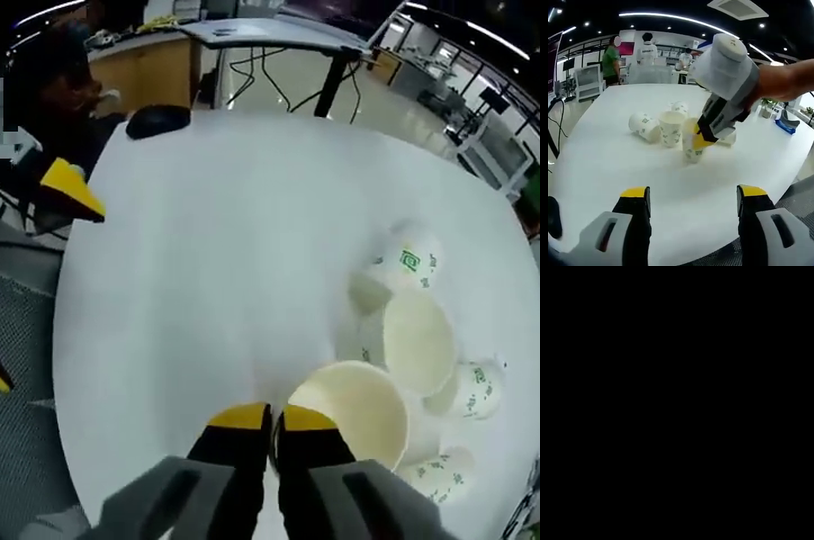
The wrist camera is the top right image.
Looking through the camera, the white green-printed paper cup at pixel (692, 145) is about 245 millimeters away.
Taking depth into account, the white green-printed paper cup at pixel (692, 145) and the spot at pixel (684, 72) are 3122 millimeters apart.
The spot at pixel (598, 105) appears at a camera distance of 543 millimeters.
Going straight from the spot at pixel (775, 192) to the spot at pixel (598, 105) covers 865 millimeters.
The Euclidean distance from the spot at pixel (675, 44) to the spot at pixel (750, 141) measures 5550 millimeters.
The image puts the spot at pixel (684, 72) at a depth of 2884 millimeters.
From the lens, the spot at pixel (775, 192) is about 206 millimeters away.
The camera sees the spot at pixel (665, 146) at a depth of 335 millimeters.
